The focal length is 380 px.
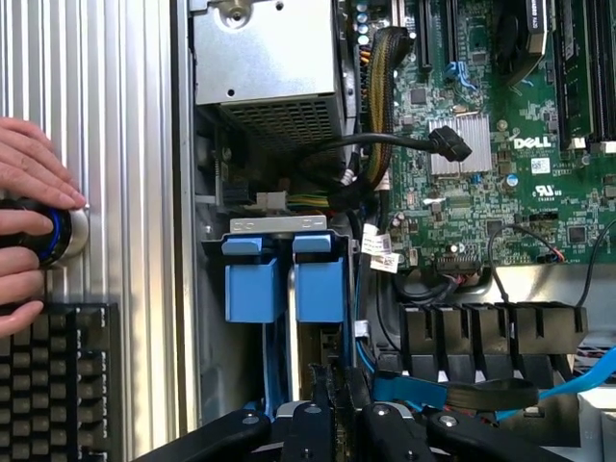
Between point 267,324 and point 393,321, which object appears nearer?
point 267,324

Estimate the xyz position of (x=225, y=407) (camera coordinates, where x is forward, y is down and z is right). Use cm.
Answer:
(20.2, 9.2, -4.4)

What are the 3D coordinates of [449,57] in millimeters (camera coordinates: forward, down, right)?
(291, -138, 111)

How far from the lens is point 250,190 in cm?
19.6

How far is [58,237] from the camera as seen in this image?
33.4 cm

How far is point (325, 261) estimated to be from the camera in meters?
0.171

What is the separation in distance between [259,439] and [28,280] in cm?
29.7

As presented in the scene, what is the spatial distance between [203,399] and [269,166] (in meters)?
0.148

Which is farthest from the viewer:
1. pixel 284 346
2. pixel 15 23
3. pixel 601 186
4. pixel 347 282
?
pixel 15 23

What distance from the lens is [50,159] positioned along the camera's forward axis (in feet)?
1.099

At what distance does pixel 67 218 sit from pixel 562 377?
1.292 feet

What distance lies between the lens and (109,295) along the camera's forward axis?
0.356m

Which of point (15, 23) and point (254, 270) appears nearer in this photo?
point (254, 270)

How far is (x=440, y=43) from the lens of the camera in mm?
299

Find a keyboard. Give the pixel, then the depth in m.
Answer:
(57, 386), 0.317 m

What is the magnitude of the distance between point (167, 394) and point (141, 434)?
0.151ft

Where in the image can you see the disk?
[320, 289]

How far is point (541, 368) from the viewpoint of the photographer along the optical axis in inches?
8.31

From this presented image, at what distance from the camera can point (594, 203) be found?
282 mm
